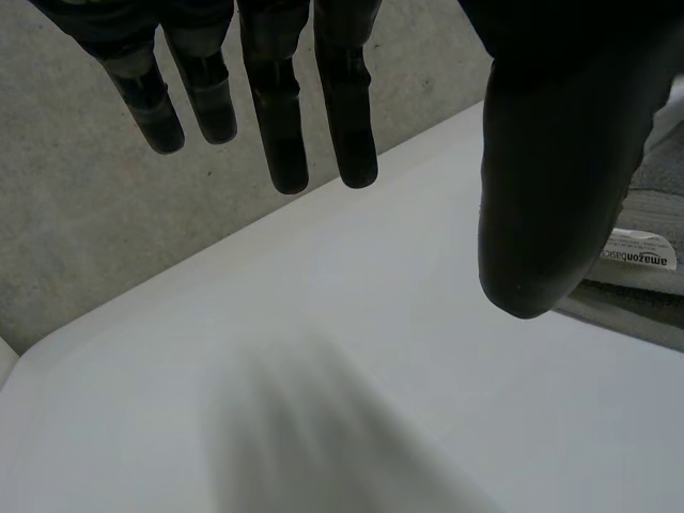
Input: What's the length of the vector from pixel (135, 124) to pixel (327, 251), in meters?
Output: Around 0.351m.
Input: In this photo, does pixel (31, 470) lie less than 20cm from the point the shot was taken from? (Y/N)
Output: N.
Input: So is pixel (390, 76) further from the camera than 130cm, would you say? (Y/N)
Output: N.
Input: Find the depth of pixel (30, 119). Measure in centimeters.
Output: Around 53.7cm.
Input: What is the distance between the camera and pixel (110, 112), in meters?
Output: Around 0.571m.
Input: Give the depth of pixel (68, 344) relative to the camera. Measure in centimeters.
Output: Around 53.1cm.
